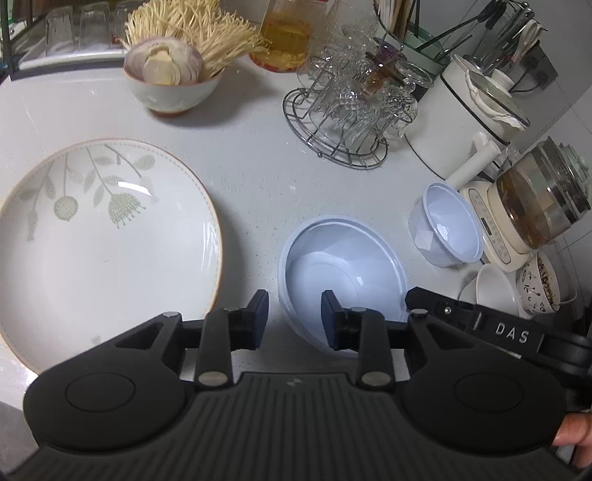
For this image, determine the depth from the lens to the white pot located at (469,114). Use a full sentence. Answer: From the viewpoint of this photo, the white pot located at (469,114) is 0.325 m away.
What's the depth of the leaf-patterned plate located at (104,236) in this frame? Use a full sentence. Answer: The camera is separated from the leaf-patterned plate located at (104,236) by 0.178 m.
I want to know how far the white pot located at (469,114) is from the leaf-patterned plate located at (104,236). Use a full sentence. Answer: The vector from the white pot located at (469,114) to the leaf-patterned plate located at (104,236) has a length of 0.466 m.
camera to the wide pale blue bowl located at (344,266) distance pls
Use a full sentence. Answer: The range from the camera to the wide pale blue bowl located at (344,266) is 0.228 m.
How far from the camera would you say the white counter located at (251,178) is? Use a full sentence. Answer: In this image, the depth of the white counter located at (251,178) is roughly 0.279 m.
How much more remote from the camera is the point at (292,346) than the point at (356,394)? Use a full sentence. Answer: Relative to the point at (356,394), the point at (292,346) is further back by 0.158 m.
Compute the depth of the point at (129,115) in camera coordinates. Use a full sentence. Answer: As far as I can tell, the point at (129,115) is 0.260 m from the camera.
